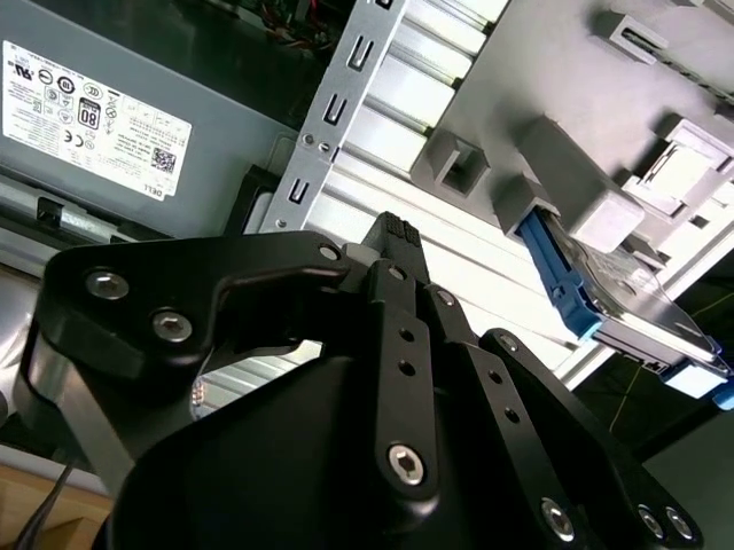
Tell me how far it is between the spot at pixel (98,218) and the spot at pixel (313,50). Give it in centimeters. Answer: 17.5 cm
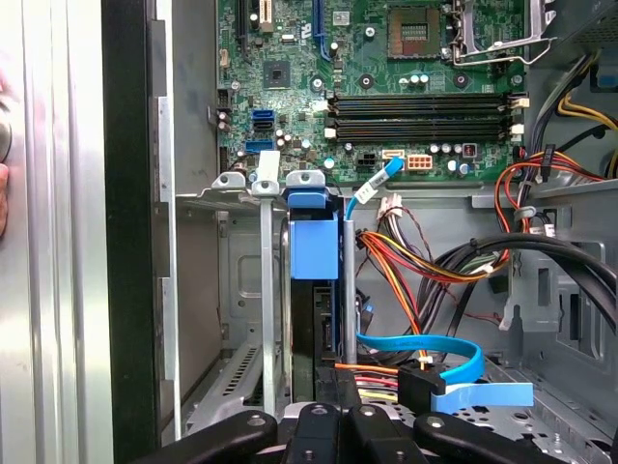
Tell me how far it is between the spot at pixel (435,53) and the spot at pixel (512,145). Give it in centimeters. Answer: 9.4 cm
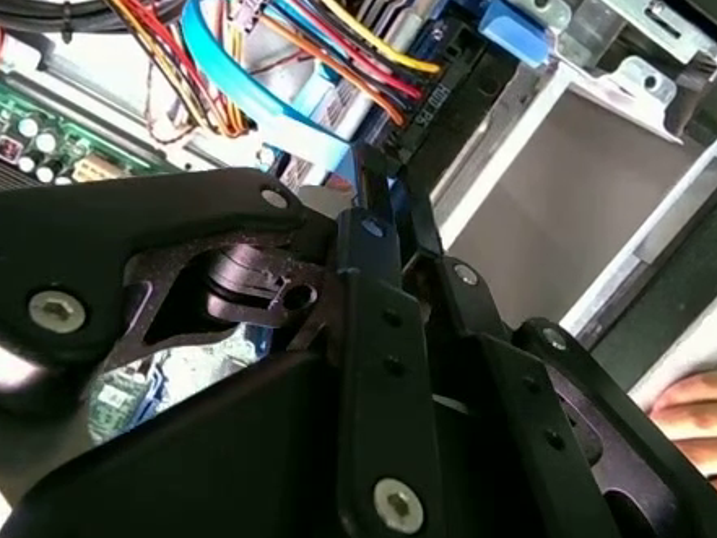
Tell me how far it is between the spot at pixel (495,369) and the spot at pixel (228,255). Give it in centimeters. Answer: 4.6 cm
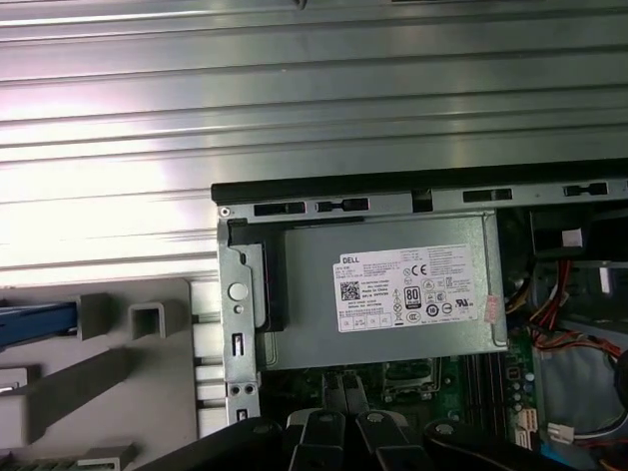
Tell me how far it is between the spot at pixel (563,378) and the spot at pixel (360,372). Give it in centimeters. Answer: 19.5 cm
